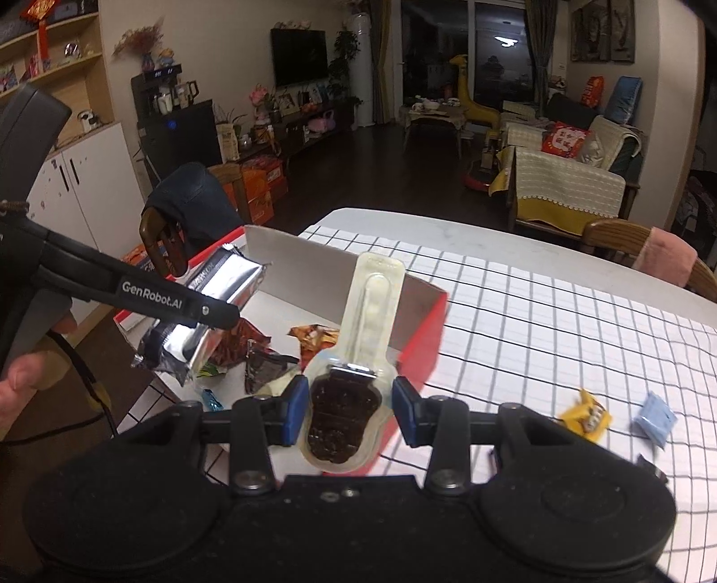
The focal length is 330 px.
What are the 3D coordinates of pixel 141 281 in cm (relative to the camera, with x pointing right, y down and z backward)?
(-9.3, -1.1, -12.7)

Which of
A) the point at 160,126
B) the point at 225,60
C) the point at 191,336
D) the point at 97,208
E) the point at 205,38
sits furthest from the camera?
the point at 225,60

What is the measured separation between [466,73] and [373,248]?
4.578 metres

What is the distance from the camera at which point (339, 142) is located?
3.610m

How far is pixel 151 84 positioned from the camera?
1554mm

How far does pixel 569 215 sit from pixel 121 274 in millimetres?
2083

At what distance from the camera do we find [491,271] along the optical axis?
48.6cm

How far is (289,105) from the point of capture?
3135 mm

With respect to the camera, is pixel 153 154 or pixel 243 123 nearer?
pixel 153 154

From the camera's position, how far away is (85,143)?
1.167 meters

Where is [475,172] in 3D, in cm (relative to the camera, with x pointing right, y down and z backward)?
(102.1, -109.8, -245.7)

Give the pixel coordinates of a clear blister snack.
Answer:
[359, 350]

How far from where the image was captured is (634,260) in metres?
0.597

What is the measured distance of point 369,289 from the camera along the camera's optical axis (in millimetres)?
159

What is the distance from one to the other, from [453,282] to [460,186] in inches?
92.08

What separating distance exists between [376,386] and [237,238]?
0.331m

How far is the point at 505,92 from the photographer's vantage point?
3.558m

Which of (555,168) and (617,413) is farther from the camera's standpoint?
(555,168)
